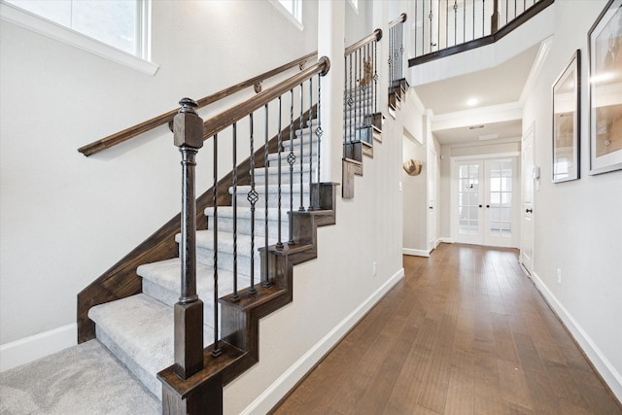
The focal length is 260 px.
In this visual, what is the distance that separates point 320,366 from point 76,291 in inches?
60.3

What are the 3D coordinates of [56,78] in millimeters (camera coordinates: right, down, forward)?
(-1439, -732, 1497)

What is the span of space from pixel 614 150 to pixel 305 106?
292 centimetres

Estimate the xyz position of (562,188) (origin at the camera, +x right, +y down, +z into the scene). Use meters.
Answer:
(2.20, -0.17, 2.32)

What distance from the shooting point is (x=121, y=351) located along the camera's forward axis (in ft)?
4.36

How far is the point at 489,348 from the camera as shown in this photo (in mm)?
1793

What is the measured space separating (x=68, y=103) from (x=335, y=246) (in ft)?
6.01

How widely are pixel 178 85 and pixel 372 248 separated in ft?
7.02

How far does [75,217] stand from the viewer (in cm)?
157

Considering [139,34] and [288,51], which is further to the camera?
[288,51]

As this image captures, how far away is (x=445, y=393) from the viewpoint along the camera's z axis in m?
1.38

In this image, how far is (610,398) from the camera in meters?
1.34

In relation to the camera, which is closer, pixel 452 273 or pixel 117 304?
pixel 117 304

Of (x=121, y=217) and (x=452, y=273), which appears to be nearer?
(x=121, y=217)

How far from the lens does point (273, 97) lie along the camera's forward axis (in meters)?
1.31

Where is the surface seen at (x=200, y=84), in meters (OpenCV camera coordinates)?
(-0.95, -1.06, 2.27)

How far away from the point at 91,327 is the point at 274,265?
4.05 ft

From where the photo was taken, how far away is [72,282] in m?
1.57

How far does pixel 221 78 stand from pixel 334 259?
1.95 metres

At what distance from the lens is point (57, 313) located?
59.6 inches

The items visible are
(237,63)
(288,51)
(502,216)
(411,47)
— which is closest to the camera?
(237,63)

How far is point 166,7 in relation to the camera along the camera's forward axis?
6.54 feet

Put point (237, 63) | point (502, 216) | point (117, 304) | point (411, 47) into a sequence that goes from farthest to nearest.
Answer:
point (502, 216)
point (411, 47)
point (237, 63)
point (117, 304)
